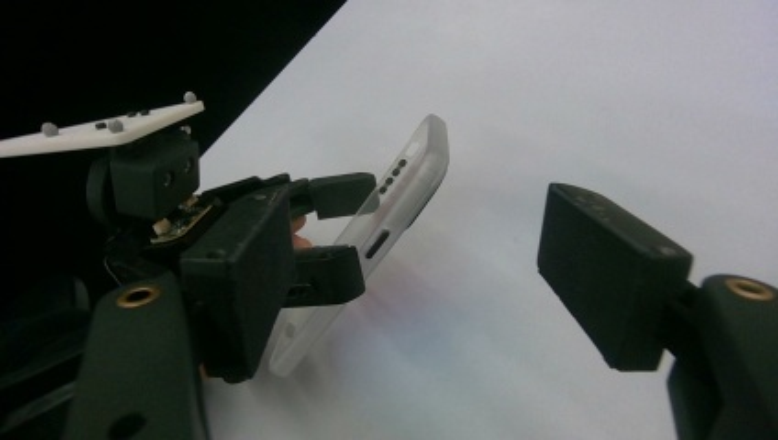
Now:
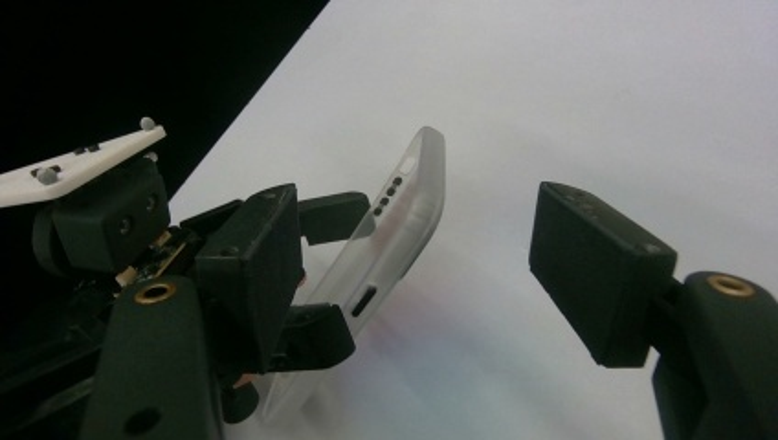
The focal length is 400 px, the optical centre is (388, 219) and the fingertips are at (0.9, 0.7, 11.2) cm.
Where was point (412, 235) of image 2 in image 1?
[415, 196]
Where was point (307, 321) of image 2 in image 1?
[328, 257]
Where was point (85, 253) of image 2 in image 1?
[132, 199]
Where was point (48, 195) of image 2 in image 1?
[116, 141]
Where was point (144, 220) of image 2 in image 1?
[181, 179]
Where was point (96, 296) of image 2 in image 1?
[132, 242]
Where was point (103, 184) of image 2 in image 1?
[150, 144]
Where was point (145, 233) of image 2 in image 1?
[184, 189]
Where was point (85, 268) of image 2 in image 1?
[129, 214]
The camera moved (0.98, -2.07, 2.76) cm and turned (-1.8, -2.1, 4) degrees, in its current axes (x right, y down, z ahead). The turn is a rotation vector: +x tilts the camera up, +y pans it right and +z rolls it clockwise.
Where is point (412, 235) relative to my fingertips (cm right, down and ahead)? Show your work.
In image 1: (415, 196)
Lens distortion: small
With the camera's turn undone = (415, 196) rotated by (1.8, 2.1, -4) degrees = (428, 181)
Disparity in y = 181 - 235 = -54 px
Pixels from centre = 181 - 219 = -38 px
Depth = (focal length · move down - pixels from centre · move ahead) / disparity = (400 · (-2.07) - (-38) · 2.76) / (-54) = (-828 - (-104.88)) / (-54) = -723.12 / (-54) = 13.4 cm
Right of the camera = (x - centre x) · depth / focal length = (412 - 388) · 13.4 / 400 = 0.8 cm
Down from the camera = (y - centre y) · depth / focal length = (235 - 219) · 13.4 / 400 = 0.5 cm
From the fingertips = (right, down, depth) - fingertips = (0.8, 0.5, 13.4) - (0.9, 0.7, 11.2) = (-0.1, -0.2, 2.2) cm
Is that point where the fingertips would close? no
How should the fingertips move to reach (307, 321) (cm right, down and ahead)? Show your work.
In image 1: (328, 257)
Lens distortion: small
With the camera's turn undone = (328, 257) rotated by (1.8, 2.1, -4) degrees = (345, 248)
Disparity in y = 248 - 321 = -73 px
Pixels from centre = 248 - 219 = 29 px
Depth = (focal length · move down - pixels from centre · move ahead) / disparity = (400 · (-2.07) - 29 · 2.76) / (-73) = (-828 - 80.04) / (-73) = -908.04 / (-73) = 12.4 cm
Right of the camera = (x - centre x) · depth / focal length = (307 - 388) · 12.4 / 400 = -2.5 cm
Down from the camera = (y - centre y) · depth / focal length = (321 - 219) · 12.4 / 400 = 3.2 cm
From the fingertips = (right, down, depth) - fingertips = (-2.5, 3.2, 12.4) - (0.9, 0.7, 11.2) = (-3.4, 2.5, 1.2) cm
Is that point where the fingertips would close? no
